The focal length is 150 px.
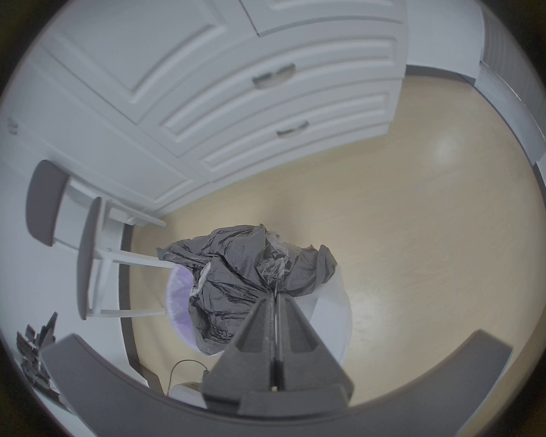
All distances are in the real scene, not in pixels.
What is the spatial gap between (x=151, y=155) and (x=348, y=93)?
67.4 cm

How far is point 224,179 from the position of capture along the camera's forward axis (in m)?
0.63

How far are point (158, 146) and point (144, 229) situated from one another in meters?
0.84

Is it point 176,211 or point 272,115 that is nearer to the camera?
point 272,115

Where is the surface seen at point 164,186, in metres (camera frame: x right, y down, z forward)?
(-0.491, -0.149, 0.569)

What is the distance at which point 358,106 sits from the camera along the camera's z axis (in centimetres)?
36.5

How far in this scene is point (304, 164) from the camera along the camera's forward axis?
1.879 feet

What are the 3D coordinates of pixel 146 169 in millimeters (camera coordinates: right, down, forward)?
(-495, -193, 454)

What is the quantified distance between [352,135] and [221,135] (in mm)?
482

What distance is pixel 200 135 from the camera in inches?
15.56

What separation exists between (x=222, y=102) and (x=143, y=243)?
1.07 m

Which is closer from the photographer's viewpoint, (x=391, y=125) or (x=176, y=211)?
(x=391, y=125)

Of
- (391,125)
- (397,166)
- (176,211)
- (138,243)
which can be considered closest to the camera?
(397,166)

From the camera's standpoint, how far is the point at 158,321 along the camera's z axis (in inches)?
23.50

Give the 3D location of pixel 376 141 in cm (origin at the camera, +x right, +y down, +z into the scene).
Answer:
(43.0, -31.9, 49.1)

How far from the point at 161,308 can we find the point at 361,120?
126.7 cm

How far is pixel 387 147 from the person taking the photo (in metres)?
0.47

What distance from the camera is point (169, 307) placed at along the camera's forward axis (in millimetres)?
302

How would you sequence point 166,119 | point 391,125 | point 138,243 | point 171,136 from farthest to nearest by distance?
point 138,243 > point 391,125 > point 171,136 > point 166,119

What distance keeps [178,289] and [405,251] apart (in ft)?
2.22

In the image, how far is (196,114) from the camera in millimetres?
329

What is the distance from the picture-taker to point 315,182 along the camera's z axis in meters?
0.53

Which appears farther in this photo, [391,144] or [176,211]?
[176,211]
